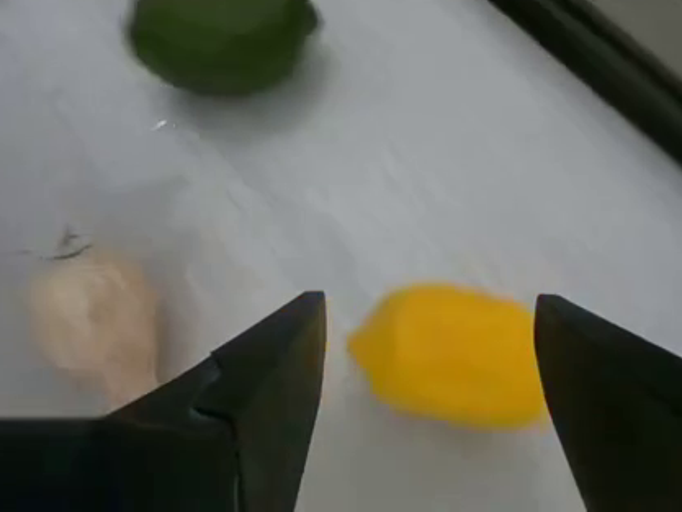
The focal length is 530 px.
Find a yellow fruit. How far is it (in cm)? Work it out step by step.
Location: (442, 349)
Endpoints: (438, 418), (464, 288)
Size in the image = √((464 - 438)² + (418 - 288)²) = 133 px
Physical size ≈ 3.9 cm
Distance = focal length · physical size / size in the image = 530 · 3.9 / 133 = 15.5 cm
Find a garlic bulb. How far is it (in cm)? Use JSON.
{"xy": [94, 298], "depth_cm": 16.2}
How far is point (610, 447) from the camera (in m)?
0.08
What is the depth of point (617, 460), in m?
0.07
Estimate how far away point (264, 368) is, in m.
0.07
